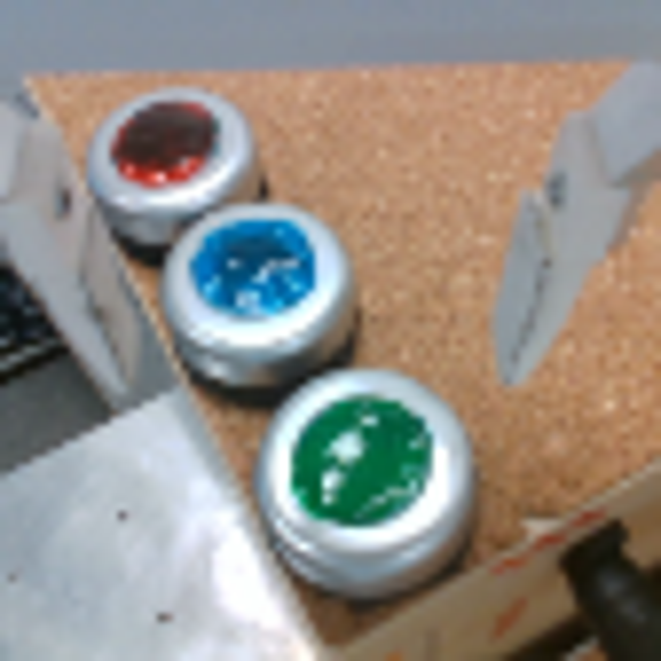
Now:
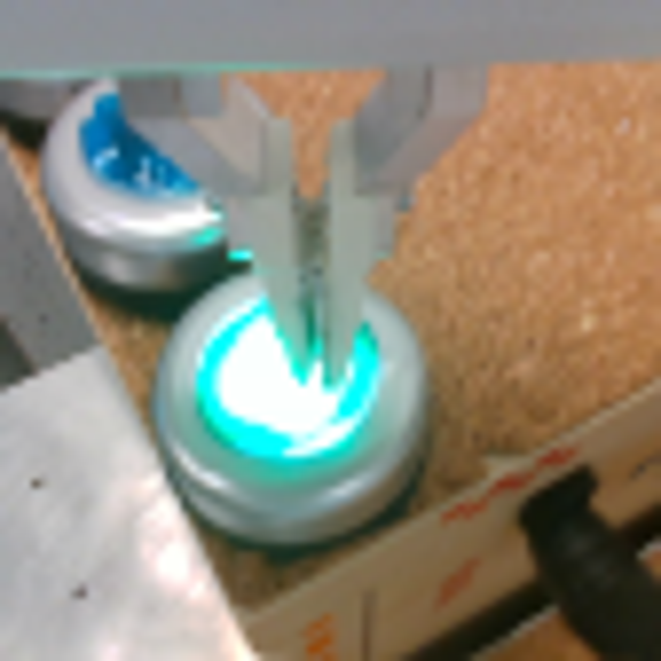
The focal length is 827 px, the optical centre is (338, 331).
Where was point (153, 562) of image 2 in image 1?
[228, 593]
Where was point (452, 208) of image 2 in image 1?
[493, 304]
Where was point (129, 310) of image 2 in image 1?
[230, 398]
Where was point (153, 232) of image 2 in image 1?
[253, 343]
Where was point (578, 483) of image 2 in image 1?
[609, 535]
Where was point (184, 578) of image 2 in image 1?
[258, 610]
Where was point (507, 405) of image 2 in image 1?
[542, 475]
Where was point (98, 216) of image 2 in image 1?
[210, 331]
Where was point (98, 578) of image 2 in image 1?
[179, 607]
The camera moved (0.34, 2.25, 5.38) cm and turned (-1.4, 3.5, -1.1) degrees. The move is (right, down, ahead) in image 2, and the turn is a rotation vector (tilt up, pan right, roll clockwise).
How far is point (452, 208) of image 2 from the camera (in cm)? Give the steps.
Same point in image 1: (493, 304)
Lens distortion: small
With the camera's turn undone = (493, 304) rotated by (1.4, -3.5, 1.1) degrees = (442, 287)
Disparity in y = 287 - 208 = 79 px
Pixels from centre = 287 - 331 = -44 px
Depth = (focal length * move down - pixels from centre * move ahead) / disparity = (827 * 2.25 - (-44) * 5.38) / 79 = (1860.75 - (-236.72)) / 79 = 2097.47 / 79 = 26.6 cm
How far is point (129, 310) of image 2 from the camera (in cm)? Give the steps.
Same point in image 1: (230, 398)
Lens distortion: small
With the camera's turn undone = (230, 398) rotated by (1.4, -3.5, 1.1) degrees = (177, 376)
Disparity in y = 376 - 310 = 66 px
Pixels from centre = 376 - 331 = 45 px
Depth = (focal length * move down - pixels from centre * move ahead) / disparity = (827 * 2.25 - 45 * 5.38) / 66 = (1860.75 - 242.1) / 66 = 1618.65 / 66 = 24.5 cm
